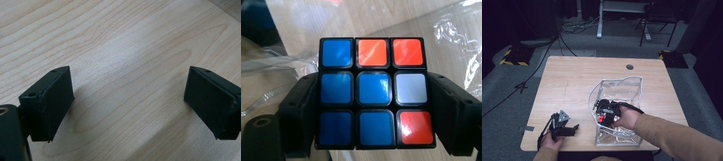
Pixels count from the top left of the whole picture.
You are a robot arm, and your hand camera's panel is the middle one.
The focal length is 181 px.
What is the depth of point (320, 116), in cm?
8.6
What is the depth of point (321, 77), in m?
0.09
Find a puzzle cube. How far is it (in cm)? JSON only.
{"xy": [376, 92], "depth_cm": 8.9}
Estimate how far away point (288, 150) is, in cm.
7.0
